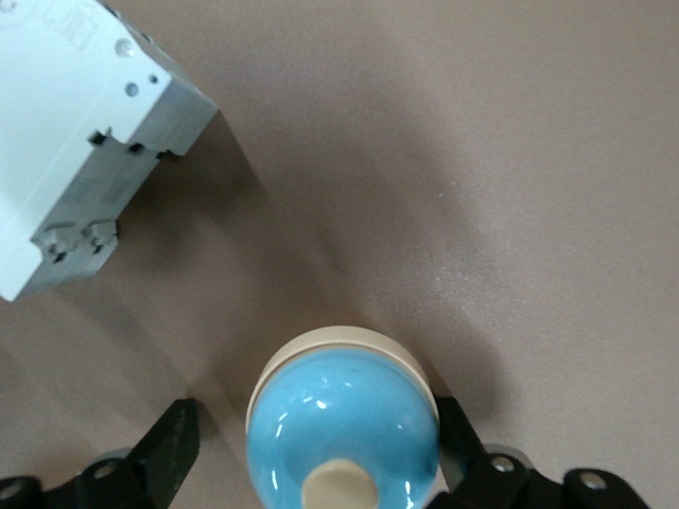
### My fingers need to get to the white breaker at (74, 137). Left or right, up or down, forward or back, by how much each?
The white breaker at (74, 137) is 0.055 m to the left, 0.096 m up and 0.053 m back.

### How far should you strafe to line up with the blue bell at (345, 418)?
Should be 0.011 m to the right.

